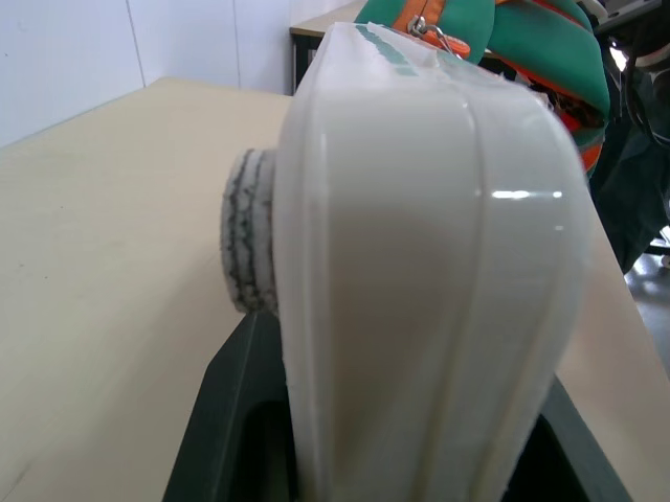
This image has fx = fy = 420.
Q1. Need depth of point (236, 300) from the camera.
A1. 63 mm

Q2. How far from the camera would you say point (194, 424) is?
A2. 62 mm

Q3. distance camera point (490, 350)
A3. 65 mm

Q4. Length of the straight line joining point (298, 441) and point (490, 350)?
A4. 33 mm

